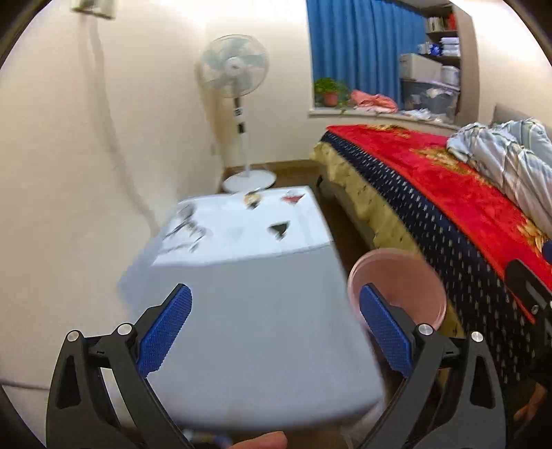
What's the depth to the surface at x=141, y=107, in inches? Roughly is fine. From the viewpoint of this photo, the surface at x=141, y=107 is 18 in away.
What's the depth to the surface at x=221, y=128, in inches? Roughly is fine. From the viewpoint of this photo, the surface at x=221, y=128 is 59 in away.
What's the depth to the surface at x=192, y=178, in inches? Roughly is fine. From the viewpoint of this photo, the surface at x=192, y=178 is 36 in away.
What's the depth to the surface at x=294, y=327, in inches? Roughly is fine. From the viewpoint of this photo, the surface at x=294, y=327 is 14 in away.
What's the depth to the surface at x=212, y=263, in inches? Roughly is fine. From the viewpoint of this photo, the surface at x=212, y=263 is 19 in away.
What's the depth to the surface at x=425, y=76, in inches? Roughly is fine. From the viewpoint of this photo, the surface at x=425, y=76 is 59 in away.
